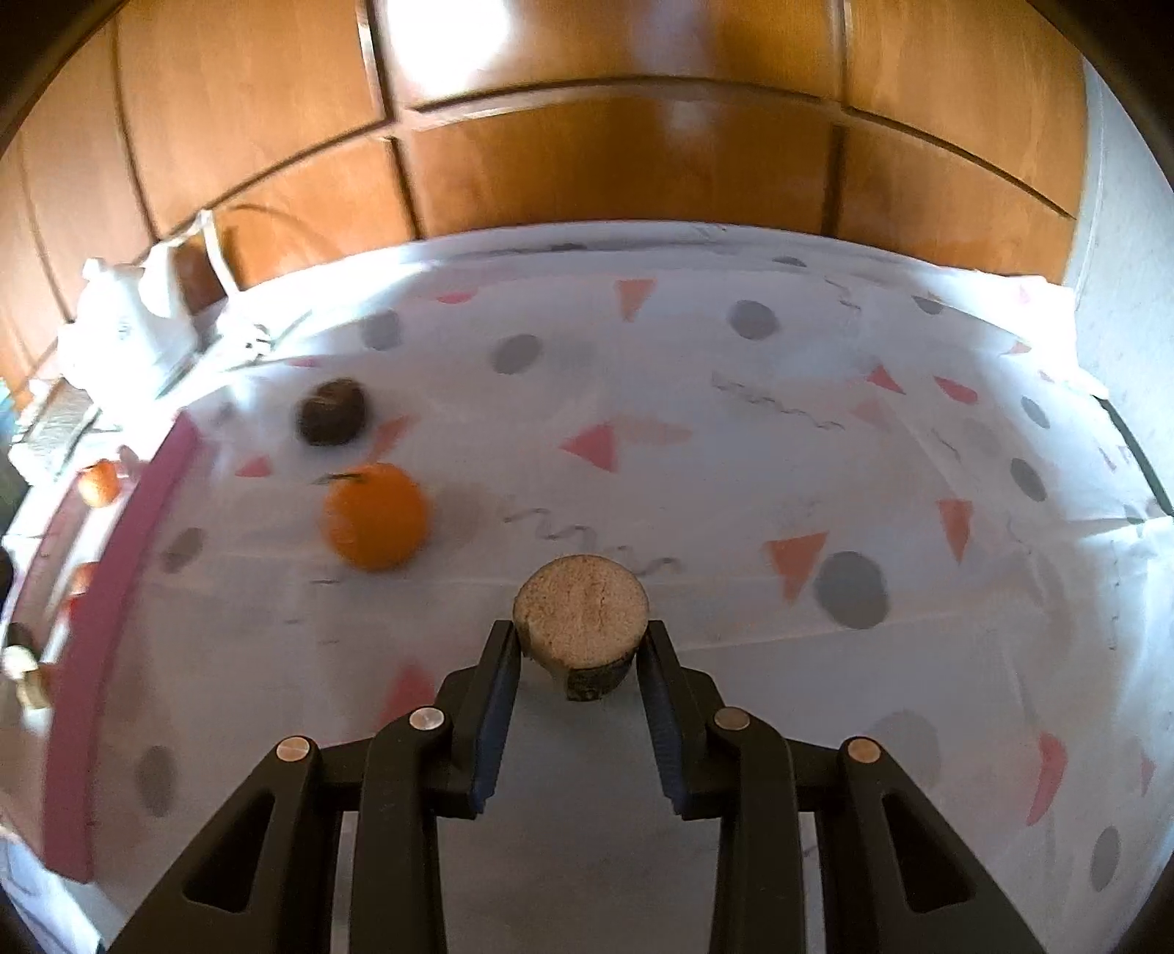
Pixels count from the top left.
Along the camera axes (x right, y down, z forward), how far is the pale cut cylinder from the camera in each direction? Give signed values in centimetres.
Answer:
0.1, 2.5, 10.8
